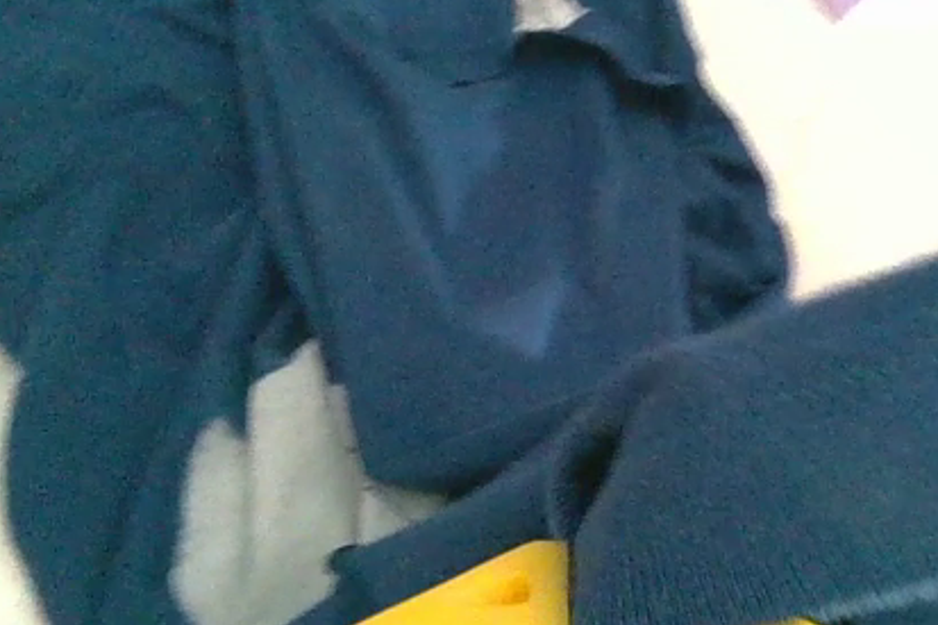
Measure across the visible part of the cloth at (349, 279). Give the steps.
Actual span ~ 31.5 cm
Opposite edges: (9, 350), (767, 192)
Apparent span = sqrt((767 - 9)**2 + (350 - 192)**2) = 774 px
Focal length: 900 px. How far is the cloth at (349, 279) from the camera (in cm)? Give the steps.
Distance from the camera = focal length * actual span / apparent span = 900 * 31.5 / 774 = 36.6 cm
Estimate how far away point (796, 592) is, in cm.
7.4
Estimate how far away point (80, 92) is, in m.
0.314
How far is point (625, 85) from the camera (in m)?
0.415
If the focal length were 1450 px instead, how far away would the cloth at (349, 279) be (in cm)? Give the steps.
Distance from the camera = focal length * actual span / apparent span = 1450 * 31.5 / 774 = 59.0 cm
